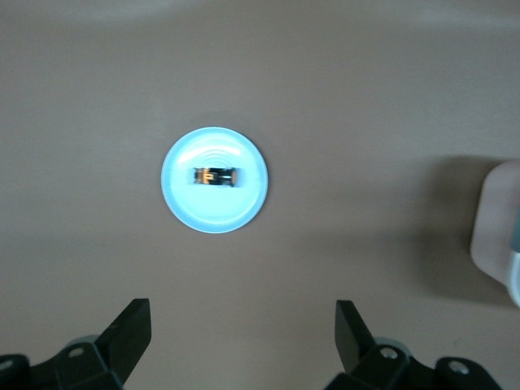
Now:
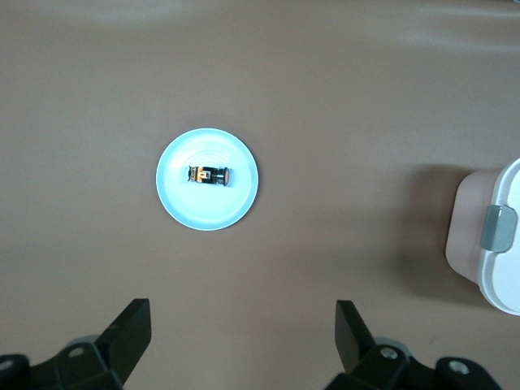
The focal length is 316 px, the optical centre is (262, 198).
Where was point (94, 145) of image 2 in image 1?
[98, 148]
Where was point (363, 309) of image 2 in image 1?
[381, 311]
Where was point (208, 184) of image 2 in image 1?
[215, 186]
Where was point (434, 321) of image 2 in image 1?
[458, 322]
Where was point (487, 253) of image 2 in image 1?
[517, 255]
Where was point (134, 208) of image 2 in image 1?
[141, 211]
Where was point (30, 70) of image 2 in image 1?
[31, 74]
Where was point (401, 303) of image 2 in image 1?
[422, 304]
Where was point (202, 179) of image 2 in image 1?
[209, 181]
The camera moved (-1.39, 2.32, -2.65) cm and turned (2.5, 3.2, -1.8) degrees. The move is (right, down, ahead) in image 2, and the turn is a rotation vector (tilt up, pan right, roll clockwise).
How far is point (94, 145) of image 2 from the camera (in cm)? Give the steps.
Same point in image 1: (98, 148)
Lens distortion: small
Corrected for the turn = (98, 148) rotated by (-2.5, -3.2, 1.8) degrees = (78, 155)
Disparity in x = 78 - 94 = -16 px
Pixels from centre = 78 - 262 = -184 px
Depth = (focal length · move right - pixels from centre · move ahead) / disparity = (316 · (-1.39) - (-184) · (-2.65)) / (-16) = (-439.24 - 487.6) / (-16) = -926.84 / (-16) = 57.9 cm
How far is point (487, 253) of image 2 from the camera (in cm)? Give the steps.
Same point in image 1: (517, 255)
Lens distortion: small
Corrected for the turn = (517, 255) rotated by (-2.5, -3.2, 1.8) degrees = (489, 274)
Disparity in y = 274 - 253 = 21 px
Pixels from centre = 274 - 198 = 76 px
Depth = (focal length · move down - pixels from centre · move ahead) / disparity = (316 · 2.32 - 76 · (-2.65)) / 21 = (733.12 - (-201.4)) / 21 = 934.52 / 21 = 44.5 cm
